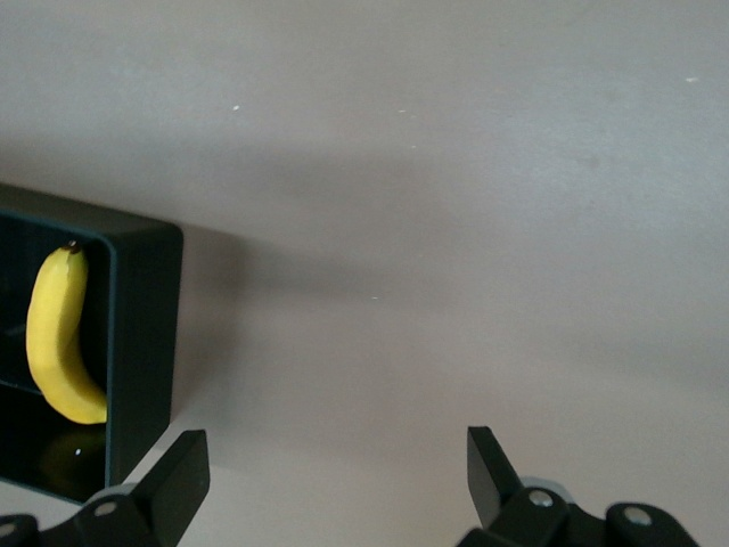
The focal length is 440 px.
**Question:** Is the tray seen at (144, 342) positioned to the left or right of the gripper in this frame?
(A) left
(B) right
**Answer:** A

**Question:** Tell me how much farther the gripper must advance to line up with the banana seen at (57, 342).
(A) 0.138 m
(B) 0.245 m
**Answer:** B

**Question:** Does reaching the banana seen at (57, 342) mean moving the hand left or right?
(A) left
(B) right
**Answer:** A

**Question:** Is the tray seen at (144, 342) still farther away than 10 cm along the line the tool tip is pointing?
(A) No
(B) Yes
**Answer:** B

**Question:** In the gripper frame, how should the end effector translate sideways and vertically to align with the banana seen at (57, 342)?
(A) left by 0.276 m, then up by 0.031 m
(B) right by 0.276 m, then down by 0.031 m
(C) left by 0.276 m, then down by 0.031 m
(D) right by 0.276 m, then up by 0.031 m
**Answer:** C

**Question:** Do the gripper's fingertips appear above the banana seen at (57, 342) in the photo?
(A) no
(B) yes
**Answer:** A

